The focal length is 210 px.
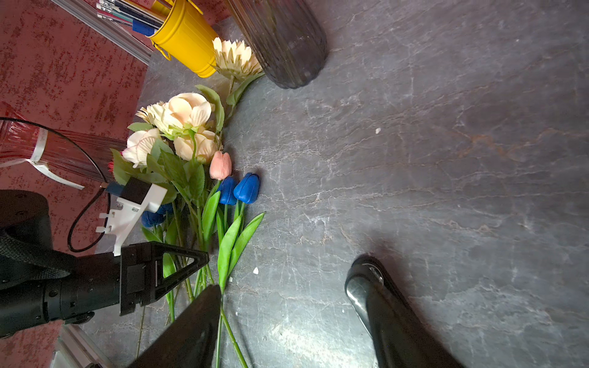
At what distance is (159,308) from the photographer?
37.3 centimetres

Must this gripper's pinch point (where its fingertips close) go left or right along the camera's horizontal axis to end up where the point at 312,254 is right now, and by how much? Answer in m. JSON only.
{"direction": "right", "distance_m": 0.027}

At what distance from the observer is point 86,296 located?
0.213 m

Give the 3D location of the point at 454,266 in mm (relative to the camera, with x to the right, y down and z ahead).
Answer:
(155, 76, 196)

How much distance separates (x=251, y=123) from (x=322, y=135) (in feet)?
0.453

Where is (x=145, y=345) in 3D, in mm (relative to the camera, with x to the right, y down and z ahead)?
(-260, 277, 370)

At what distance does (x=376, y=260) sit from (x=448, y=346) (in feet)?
0.280

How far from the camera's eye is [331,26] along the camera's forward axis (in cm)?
32.4

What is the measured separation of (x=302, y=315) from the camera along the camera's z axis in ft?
0.827

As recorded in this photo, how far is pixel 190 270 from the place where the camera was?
0.950 feet

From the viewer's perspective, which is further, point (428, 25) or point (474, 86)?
point (428, 25)

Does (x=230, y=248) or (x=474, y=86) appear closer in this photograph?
(x=474, y=86)

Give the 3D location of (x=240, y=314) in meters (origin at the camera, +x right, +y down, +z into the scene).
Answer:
(-0.071, 0.178, 0.293)

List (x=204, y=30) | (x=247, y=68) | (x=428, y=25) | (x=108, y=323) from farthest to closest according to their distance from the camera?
1. (x=108, y=323)
2. (x=204, y=30)
3. (x=247, y=68)
4. (x=428, y=25)

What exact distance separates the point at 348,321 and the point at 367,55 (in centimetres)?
31.4

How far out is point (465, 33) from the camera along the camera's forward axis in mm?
233

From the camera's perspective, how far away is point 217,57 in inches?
13.21

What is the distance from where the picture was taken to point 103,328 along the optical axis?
443 millimetres

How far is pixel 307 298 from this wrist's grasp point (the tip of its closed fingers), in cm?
18.1

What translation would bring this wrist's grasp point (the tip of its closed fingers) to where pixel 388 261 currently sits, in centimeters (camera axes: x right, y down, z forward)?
(10.5, 3.1, 12.6)

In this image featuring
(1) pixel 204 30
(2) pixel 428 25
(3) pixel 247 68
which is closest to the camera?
(2) pixel 428 25

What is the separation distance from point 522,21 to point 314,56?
0.718 feet

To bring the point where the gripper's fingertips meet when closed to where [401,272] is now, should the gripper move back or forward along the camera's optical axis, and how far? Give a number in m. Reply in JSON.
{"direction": "forward", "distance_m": 0.119}

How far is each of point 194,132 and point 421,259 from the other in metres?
0.358

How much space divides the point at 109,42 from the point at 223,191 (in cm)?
62.8

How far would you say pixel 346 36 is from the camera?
1.009 ft
